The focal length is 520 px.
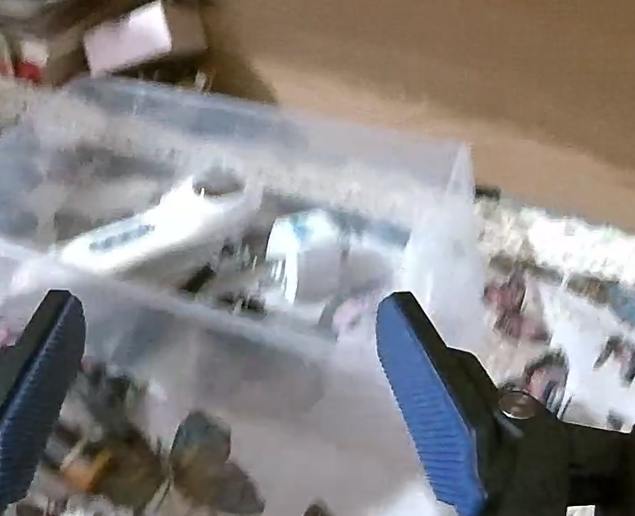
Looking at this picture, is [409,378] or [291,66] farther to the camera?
[291,66]

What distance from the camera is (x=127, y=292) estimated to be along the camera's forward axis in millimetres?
187

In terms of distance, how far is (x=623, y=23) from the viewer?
0.304m

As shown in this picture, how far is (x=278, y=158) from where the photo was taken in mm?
344

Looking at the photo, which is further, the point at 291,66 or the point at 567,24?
the point at 291,66

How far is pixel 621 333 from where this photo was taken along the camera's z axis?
0.300 m

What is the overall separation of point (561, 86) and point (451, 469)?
0.353 m

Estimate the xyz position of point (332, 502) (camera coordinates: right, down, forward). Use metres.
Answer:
(0.010, 0.108, 0.212)

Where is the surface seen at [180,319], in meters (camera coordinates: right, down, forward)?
(-0.051, 0.024, 0.193)

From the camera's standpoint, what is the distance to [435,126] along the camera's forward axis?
39.9cm

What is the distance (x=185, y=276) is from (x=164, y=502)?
0.407 ft

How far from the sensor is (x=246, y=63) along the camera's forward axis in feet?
1.316

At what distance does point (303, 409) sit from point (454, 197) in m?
0.144

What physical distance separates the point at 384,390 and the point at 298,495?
6.4 cm

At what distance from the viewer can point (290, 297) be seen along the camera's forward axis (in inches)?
11.14

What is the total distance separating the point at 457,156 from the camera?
295mm

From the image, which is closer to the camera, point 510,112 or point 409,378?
point 409,378

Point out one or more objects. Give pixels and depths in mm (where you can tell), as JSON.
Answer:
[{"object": "clear plastic box", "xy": [443, 163]}, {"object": "white adapter", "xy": [300, 254], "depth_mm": 265}, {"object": "butterfly cloth", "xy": [620, 338], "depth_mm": 296}]
